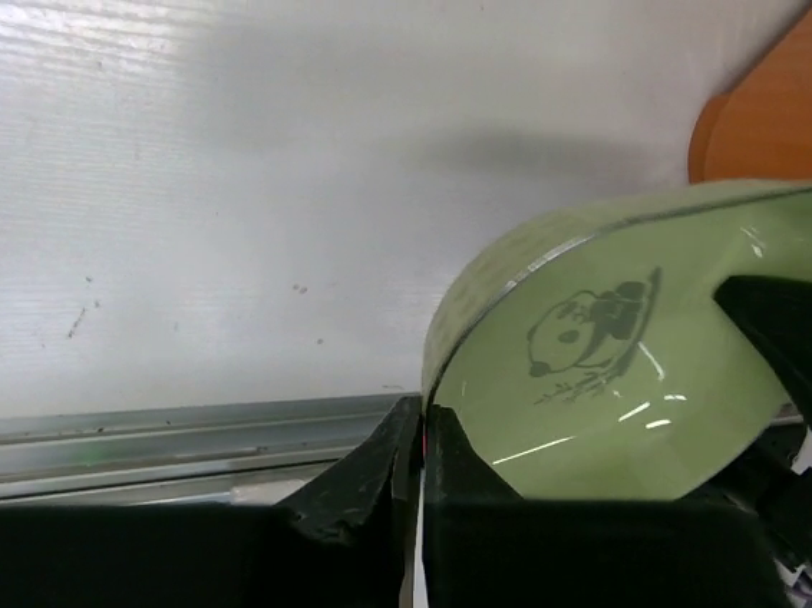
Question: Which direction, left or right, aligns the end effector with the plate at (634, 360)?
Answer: Right

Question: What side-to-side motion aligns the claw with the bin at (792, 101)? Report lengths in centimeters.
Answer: 21.0 centimeters to the right

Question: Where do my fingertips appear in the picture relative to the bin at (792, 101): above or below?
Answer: Below

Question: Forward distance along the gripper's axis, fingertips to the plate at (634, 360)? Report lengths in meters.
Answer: ~0.050 meters

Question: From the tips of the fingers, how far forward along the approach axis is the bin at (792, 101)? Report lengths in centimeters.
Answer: ~24.6 centimeters

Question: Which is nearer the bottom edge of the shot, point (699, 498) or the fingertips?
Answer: Point (699, 498)

